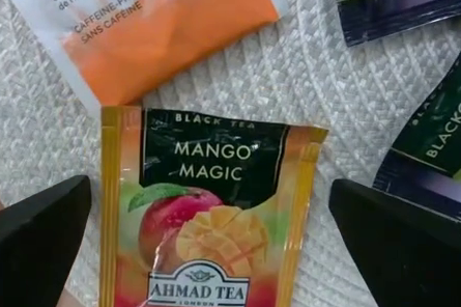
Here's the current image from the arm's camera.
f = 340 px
In the plane normal to the approach direction, the tool must move to align with the orange tea sachet at x=209, y=175 by 0.1 inches left and 0.5 inches up.
Looking through the camera, the orange tea sachet at x=209, y=175 is about 3.8 inches away.
